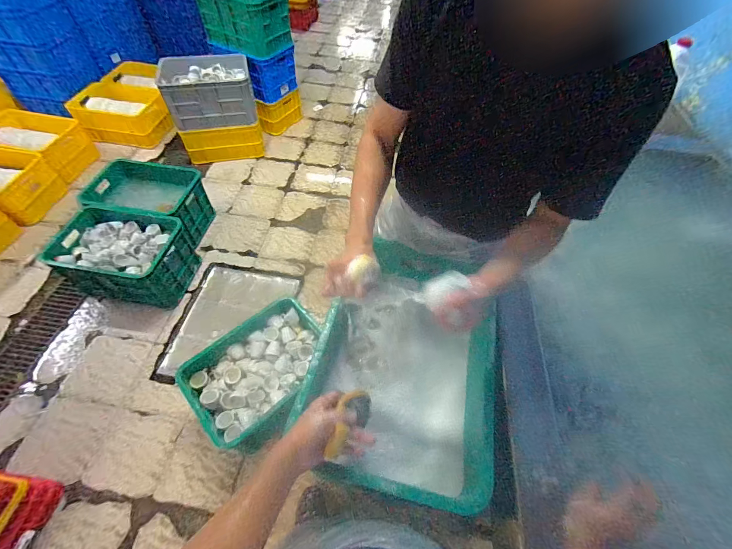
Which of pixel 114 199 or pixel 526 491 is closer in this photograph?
pixel 526 491

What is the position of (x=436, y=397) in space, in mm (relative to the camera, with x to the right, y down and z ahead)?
(161, 280, 732)

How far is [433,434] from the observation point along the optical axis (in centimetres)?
68.6

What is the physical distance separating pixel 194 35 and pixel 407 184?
7.741 feet

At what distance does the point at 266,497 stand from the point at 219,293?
5.027 ft

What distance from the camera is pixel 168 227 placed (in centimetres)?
169.4

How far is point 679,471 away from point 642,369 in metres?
0.286

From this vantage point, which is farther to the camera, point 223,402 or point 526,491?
point 223,402

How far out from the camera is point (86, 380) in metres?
1.469

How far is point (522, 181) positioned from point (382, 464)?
65.4cm

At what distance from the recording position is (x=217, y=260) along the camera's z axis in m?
1.912

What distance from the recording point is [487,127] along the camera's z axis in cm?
68.0

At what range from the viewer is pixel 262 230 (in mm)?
2081

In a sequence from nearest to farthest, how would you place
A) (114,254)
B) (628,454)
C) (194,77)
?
(628,454) < (114,254) < (194,77)

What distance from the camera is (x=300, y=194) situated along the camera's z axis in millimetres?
2283

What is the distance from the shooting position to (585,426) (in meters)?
0.711

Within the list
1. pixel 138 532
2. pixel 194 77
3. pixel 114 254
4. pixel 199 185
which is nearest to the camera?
pixel 138 532

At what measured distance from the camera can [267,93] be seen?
8.270ft

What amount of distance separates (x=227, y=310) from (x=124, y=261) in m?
0.526

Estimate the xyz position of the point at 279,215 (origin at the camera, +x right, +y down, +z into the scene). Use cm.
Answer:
(-58.4, -40.2, 218.2)

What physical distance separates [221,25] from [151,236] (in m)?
1.552

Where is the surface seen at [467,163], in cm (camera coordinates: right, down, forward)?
(22.7, -24.7, 71.8)

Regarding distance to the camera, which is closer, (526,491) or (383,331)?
(526,491)
